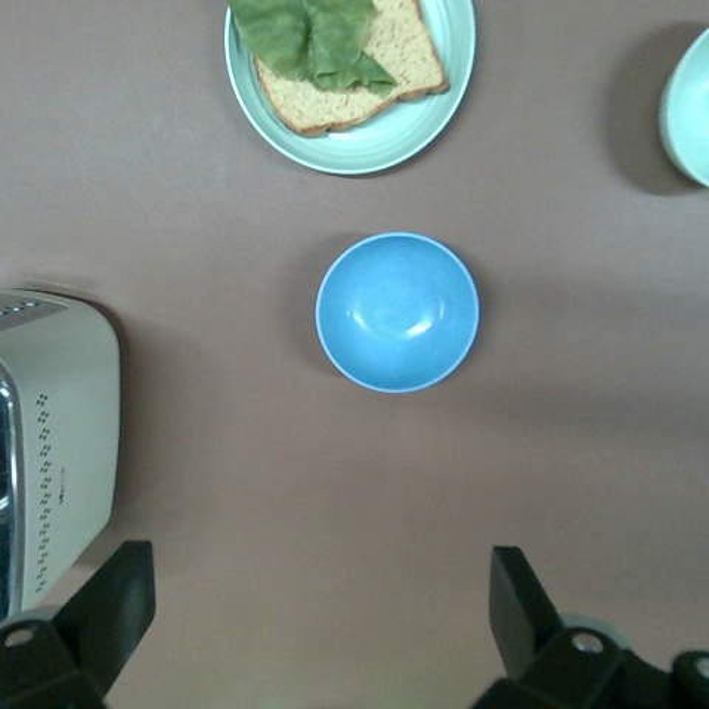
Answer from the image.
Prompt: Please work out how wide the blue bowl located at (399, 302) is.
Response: 13.4 centimeters

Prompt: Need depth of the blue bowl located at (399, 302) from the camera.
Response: 51.7 centimeters

